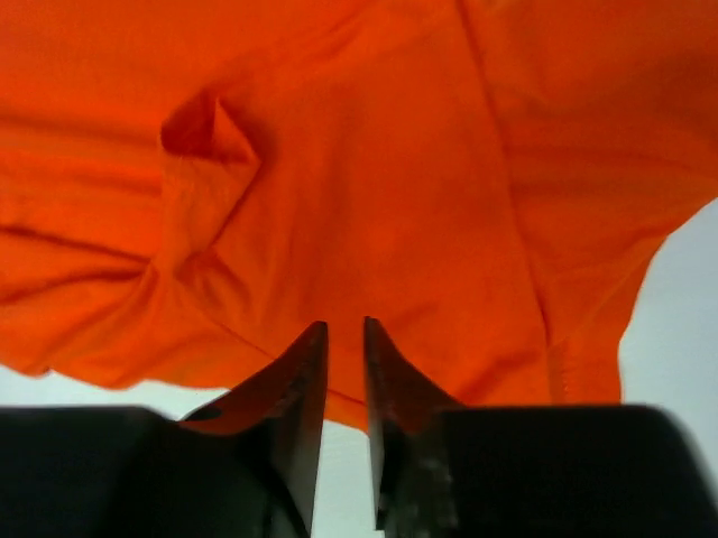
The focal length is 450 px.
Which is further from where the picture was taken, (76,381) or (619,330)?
(76,381)

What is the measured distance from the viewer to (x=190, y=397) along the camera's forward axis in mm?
265

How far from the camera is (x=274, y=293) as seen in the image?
0.741ft

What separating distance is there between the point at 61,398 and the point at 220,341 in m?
0.122

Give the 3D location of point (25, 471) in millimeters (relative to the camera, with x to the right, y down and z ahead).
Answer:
(-24, 14, 31)

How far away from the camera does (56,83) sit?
0.634ft

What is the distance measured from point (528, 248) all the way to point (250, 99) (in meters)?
0.139

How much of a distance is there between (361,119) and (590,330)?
0.147 metres

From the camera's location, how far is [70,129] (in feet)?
0.658

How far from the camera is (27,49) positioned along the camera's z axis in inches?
7.43

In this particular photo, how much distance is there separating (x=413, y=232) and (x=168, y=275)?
0.421 ft

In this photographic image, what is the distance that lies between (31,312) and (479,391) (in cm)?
25.0

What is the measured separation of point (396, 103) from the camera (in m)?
0.183

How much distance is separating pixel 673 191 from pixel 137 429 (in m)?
0.212

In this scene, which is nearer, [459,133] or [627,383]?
[459,133]

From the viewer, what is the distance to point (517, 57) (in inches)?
6.71

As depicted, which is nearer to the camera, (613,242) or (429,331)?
(613,242)

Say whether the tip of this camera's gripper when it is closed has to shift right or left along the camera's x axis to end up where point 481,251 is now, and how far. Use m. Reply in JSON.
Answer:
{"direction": "right", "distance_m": 0.061}

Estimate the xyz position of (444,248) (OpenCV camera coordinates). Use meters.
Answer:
(0.039, -0.011, 0.206)

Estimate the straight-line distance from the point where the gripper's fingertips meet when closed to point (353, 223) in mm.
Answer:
71

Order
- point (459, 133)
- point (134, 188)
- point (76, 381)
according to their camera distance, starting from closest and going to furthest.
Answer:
point (459, 133) → point (134, 188) → point (76, 381)

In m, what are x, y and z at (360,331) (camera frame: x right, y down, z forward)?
(0.000, 0.030, 0.228)

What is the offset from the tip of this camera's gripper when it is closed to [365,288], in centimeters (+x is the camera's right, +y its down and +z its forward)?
(0.7, -1.1, 6.9)

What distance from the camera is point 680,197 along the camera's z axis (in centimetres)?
18.3

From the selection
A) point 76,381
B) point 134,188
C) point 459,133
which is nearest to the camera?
point 459,133

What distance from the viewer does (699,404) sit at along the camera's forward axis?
0.231 m

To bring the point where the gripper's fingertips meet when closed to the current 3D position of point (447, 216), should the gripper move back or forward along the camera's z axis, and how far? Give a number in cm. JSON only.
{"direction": "forward", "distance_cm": 5.1}
